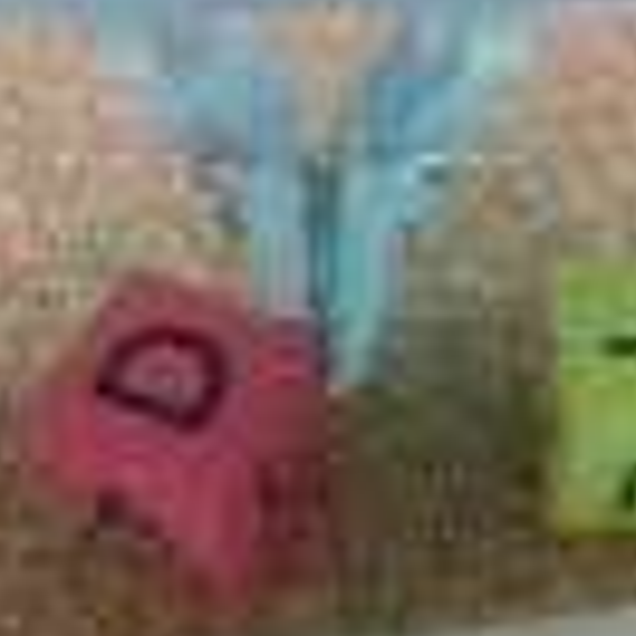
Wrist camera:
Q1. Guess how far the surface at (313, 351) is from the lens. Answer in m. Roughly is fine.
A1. 0.18m.

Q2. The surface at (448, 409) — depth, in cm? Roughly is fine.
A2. 19cm.

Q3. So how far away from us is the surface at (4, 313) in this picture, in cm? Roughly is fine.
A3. 21cm.

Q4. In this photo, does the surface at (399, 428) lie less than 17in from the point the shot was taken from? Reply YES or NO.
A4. YES.

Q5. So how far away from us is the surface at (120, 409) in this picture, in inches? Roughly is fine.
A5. 6in.

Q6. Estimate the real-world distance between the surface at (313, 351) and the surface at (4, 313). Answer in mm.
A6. 74mm.

